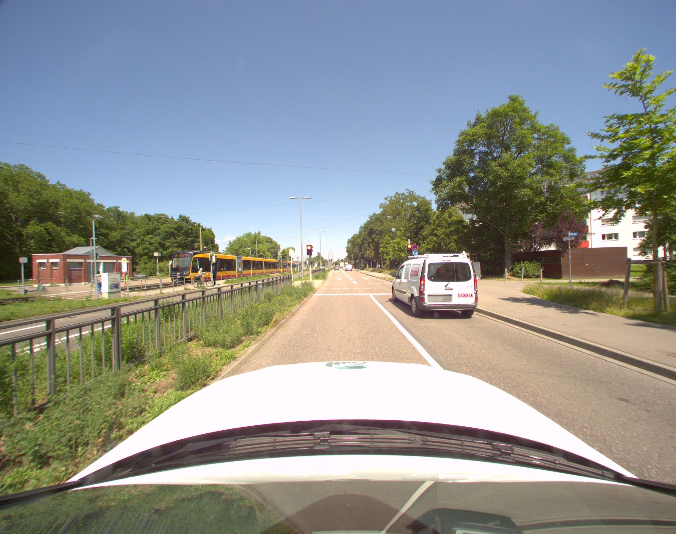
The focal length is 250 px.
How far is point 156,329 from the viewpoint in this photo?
15.1 ft

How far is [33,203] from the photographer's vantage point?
47.1m

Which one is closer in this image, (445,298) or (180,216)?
(445,298)

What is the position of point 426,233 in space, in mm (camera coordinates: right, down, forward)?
(14881, -5687, 44979)

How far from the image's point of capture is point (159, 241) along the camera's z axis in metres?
59.1

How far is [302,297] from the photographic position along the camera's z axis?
1069 centimetres

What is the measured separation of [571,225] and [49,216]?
92.9 metres

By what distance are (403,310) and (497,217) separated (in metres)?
17.6

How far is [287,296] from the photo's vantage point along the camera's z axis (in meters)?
10.8

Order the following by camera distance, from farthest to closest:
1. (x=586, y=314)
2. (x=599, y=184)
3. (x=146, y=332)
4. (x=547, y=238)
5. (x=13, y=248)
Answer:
(x=13, y=248), (x=547, y=238), (x=599, y=184), (x=586, y=314), (x=146, y=332)

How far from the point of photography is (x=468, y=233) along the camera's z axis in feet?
75.1

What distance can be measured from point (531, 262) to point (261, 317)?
2120cm

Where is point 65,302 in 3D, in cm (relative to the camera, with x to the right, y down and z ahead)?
(-1226, 163, 1118)

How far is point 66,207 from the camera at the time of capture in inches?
2071

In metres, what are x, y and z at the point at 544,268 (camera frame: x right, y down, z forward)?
(15.26, 0.22, 19.13)

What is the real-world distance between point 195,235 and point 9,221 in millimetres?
32533

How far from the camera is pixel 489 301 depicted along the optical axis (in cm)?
911

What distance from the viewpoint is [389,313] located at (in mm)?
8082

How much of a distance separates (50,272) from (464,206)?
40.8 metres

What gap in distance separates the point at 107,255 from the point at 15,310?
28654 millimetres

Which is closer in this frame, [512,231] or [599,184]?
[599,184]

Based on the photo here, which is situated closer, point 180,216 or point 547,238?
point 547,238

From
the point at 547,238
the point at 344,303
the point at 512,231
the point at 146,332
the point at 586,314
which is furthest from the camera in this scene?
the point at 547,238
